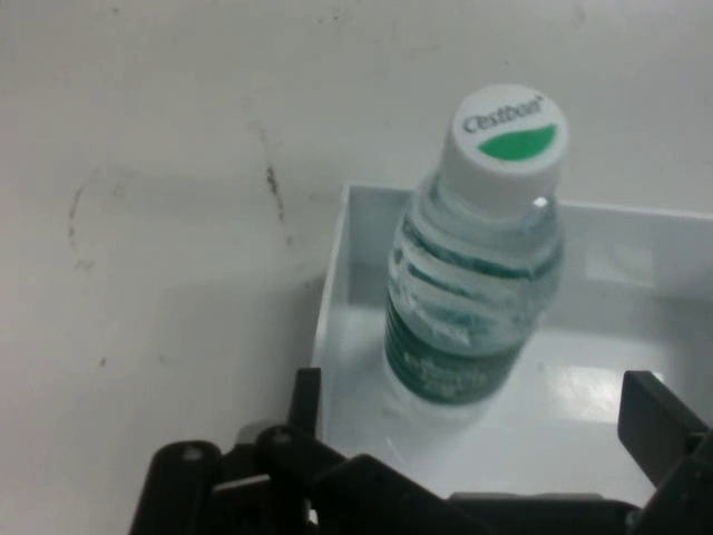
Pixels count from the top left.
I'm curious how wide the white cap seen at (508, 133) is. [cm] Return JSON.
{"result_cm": 3.5}

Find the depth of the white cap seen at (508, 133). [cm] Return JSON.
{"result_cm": 20.4}

